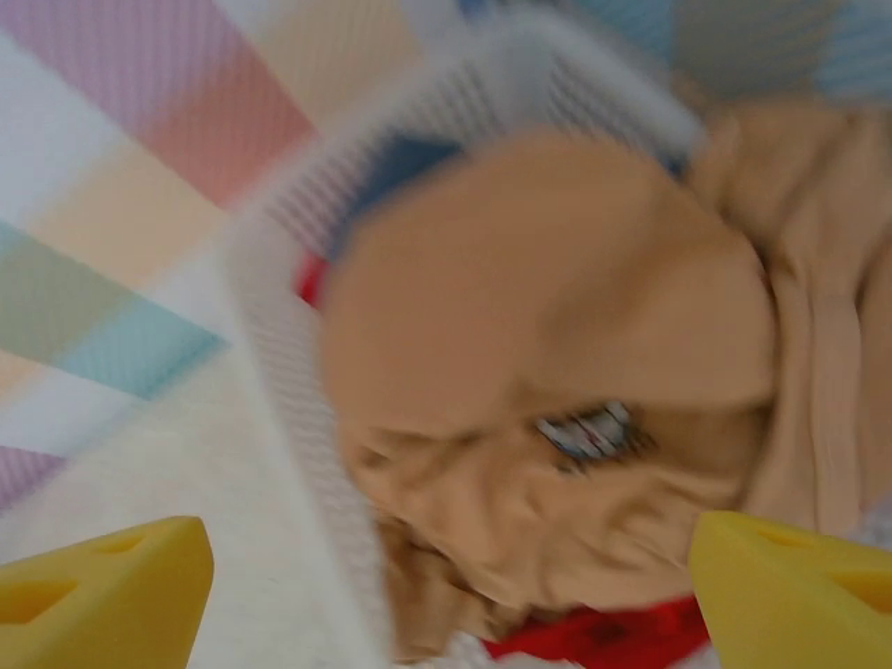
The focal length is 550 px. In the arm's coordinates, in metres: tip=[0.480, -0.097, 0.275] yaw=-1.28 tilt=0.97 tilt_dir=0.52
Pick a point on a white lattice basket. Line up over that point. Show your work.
White lattice basket: at (521, 70)
Going straight down, the gripper lands at: (570, 583)
Error right in the picture ≈ 0.005 m, ignoring height (the point only appears left of the landing spot because of the viewpoint)
Error up in the picture ≈ 0.313 m
Picture right, in the arm's axes = (cos(yaw), sin(yaw)) = (cos(-1.28), sin(-1.28)) = (0.287, -0.958)
Picture up, in the arm's axes = (-sin(yaw), cos(yaw)) = (0.958, 0.287)
Move = error right · picture right + error up · picture up = 0.005 · (0.287, -0.958) + 0.313 · (0.958, 0.287) = (0.301, 0.085) m
Goal = tip + move = (0.480, -0.097) + (0.301, 0.085) = (0.781, -0.012) m
Length of the move = √(0.301² + 0.085²) = 0.313 m
Lined up already (within 0.02 m)? 0.313 ≥ 0.02, so no
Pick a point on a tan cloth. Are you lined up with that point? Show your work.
Tan cloth: at (549, 279)
Going straight down, the gripper lands at: (570, 583)
Error right in the picture ≈ 0.013 m, ignoring height (the point only appears left of the landing spot because of the viewpoint)
Error up in the picture ≈ 0.099 m
Picture right, in the arm's axes = (cos(yaw), sin(yaw)) = (cos(-1.28), sin(-1.28)) = (0.287, -0.958)
Picture up, in the arm's axes = (-sin(yaw), cos(yaw)) = (0.958, 0.287)
Move = error right · picture right + error up · picture up = 0.013 · (0.287, -0.958) + 0.099 · (0.958, 0.287) = (0.099, 0.016) m
Goal = tip + move = (0.480, -0.097) + (0.099, 0.016) = (0.579, -0.081) m
Length of the move = √(0.099² + 0.016²) = 0.100 m
Lined up (within 0.02 m)? 0.100 ≥ 0.02, so no
